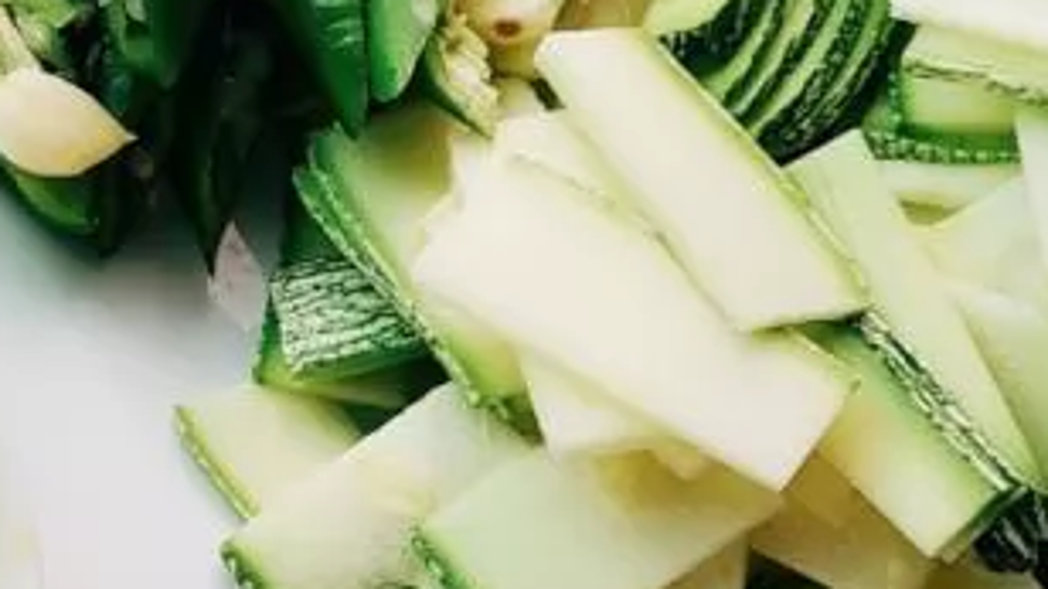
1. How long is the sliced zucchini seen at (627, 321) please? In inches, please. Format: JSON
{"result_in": 2.3}
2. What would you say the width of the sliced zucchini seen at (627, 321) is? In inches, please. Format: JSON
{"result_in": 0.8}
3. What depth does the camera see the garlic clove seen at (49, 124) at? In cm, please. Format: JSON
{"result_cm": 56.0}
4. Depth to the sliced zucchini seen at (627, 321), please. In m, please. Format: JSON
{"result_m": 0.533}
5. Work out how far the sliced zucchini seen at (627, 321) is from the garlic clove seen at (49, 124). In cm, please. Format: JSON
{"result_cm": 8.7}
